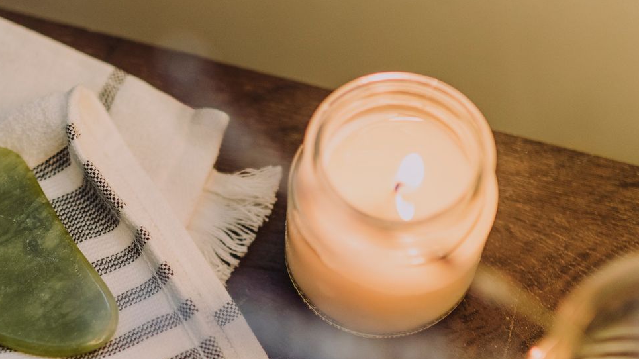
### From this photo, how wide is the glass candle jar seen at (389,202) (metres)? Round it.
0.07 metres

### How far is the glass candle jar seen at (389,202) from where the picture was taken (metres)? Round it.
0.37 metres

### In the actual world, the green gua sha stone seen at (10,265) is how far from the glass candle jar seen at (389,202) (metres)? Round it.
0.13 metres

